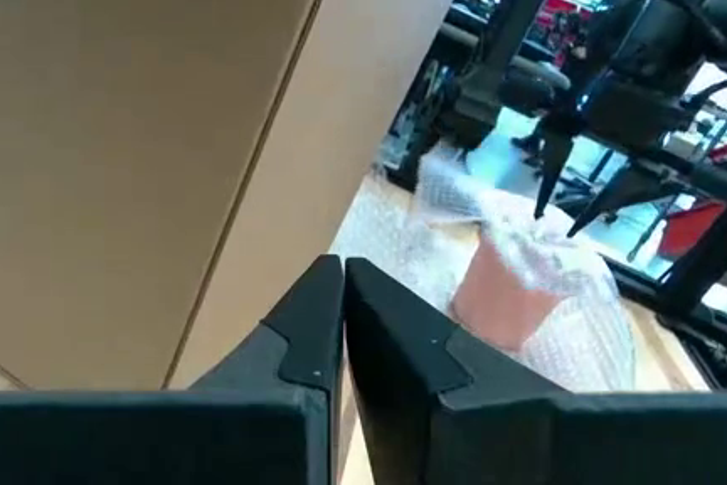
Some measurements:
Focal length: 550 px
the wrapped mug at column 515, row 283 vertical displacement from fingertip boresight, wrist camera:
Down: 7 in.
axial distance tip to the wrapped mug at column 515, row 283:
11 in.
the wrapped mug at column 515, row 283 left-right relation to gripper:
Right.
